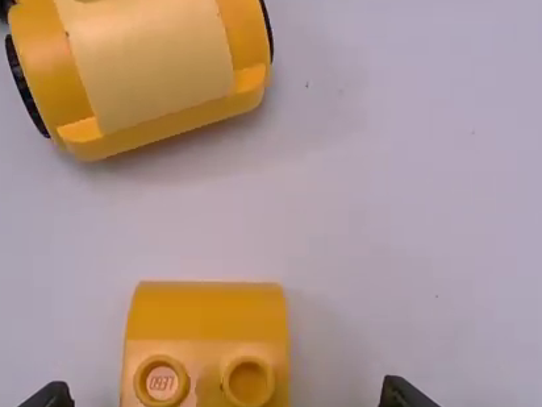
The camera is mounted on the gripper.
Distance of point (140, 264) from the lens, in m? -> ~0.125 meters
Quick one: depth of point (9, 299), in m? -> ~0.119 meters
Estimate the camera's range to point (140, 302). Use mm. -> ~101 millimeters
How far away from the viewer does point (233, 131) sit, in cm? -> ~14.1 centimeters
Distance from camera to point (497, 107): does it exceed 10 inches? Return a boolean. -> false
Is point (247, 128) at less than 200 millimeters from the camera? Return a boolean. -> true
